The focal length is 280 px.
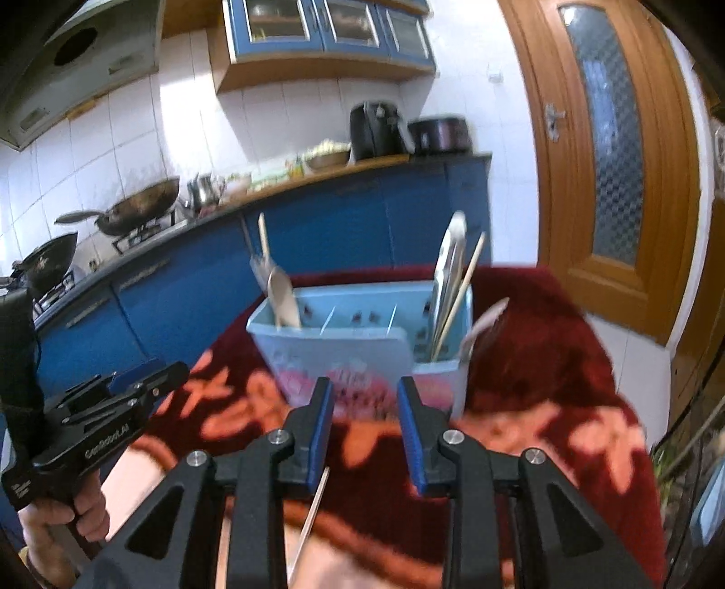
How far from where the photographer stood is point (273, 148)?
103.7 cm

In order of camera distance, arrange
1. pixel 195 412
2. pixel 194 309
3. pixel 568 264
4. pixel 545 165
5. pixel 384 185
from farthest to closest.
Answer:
pixel 568 264 → pixel 545 165 → pixel 384 185 → pixel 194 309 → pixel 195 412

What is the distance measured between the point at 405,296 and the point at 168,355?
66.5 centimetres

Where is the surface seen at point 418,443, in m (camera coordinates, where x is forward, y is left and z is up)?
(0.079, -0.017, -0.040)

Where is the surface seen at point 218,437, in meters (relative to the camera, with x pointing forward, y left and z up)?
(0.254, 0.159, -0.135)

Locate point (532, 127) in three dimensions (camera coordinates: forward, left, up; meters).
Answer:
(0.907, -0.799, 0.884)

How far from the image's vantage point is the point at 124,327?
0.497m

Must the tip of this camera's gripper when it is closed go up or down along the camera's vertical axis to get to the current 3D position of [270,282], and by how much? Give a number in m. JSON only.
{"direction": "up", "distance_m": 0.067}

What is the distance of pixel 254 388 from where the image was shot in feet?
1.119

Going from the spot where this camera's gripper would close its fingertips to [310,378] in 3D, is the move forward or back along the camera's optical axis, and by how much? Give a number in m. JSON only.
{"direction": "forward", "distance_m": 0.114}

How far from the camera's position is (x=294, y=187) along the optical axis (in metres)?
0.682

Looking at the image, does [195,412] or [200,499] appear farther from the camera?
[195,412]

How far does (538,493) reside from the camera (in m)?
0.051

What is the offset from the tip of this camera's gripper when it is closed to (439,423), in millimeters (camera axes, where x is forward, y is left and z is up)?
(-42, -25, -1)

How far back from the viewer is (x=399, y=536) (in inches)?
5.86

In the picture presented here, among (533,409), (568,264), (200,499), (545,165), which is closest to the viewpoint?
(200,499)

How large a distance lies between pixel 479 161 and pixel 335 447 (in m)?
1.422

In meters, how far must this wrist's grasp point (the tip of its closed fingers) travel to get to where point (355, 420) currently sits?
0.141

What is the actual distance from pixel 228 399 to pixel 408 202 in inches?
35.38

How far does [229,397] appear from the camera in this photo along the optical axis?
1.001 ft

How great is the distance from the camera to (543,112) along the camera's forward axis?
811 mm

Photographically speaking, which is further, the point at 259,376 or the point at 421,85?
the point at 421,85

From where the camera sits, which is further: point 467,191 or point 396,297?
point 467,191

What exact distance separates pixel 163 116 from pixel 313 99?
2.347ft

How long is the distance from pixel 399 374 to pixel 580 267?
1.383 metres

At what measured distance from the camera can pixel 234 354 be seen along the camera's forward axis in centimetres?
39.2

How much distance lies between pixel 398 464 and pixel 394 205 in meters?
0.881
